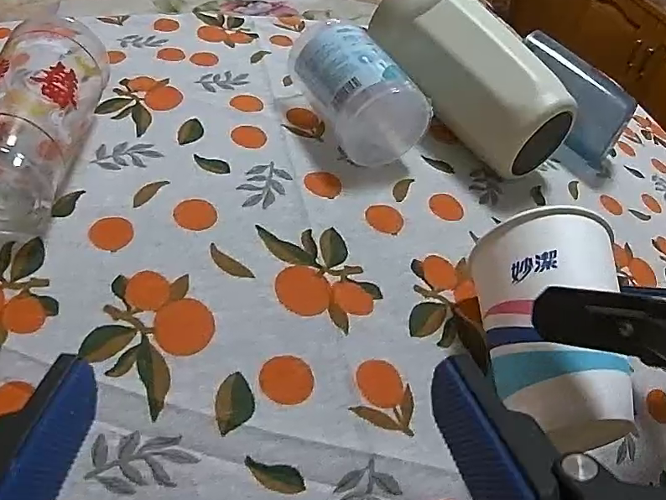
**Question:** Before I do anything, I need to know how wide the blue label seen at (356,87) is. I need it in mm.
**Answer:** 49 mm.

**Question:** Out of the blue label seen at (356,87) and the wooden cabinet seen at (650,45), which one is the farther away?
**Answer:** The wooden cabinet.

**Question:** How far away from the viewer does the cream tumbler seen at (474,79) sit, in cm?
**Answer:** 27.6 cm.

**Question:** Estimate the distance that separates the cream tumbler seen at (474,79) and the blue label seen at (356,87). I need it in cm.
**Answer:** 7.7 cm.

